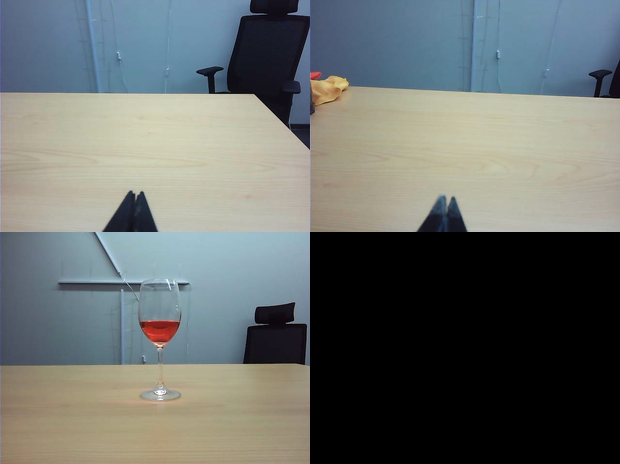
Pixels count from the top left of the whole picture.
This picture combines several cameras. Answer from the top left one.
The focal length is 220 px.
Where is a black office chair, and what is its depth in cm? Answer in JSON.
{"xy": [269, 53], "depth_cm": 153.2}
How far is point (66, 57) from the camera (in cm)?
197.7
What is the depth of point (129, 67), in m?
1.984
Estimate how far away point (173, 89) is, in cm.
203.9
